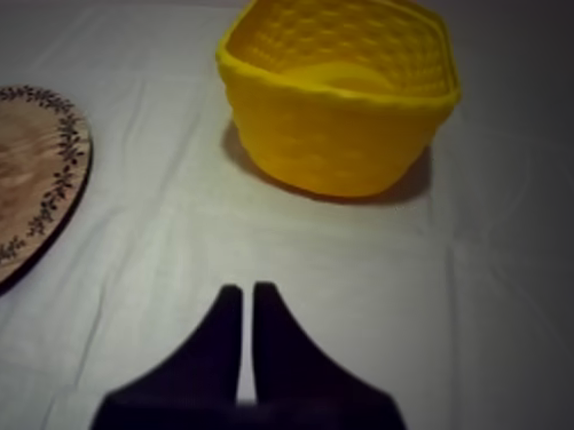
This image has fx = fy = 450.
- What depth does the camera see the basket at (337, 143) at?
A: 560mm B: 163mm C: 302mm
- C
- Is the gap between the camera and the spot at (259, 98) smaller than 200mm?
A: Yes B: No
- B
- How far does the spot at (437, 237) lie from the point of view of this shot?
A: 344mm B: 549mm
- A
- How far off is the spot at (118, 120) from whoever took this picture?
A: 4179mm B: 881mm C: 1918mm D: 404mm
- D
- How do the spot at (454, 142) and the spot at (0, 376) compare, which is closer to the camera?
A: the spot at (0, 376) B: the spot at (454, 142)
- A
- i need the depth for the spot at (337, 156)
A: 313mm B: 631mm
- A
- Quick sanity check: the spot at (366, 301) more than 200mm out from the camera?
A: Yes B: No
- A
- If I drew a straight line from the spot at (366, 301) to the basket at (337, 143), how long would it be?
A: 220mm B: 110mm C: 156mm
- B
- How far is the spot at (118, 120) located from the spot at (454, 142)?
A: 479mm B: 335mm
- B
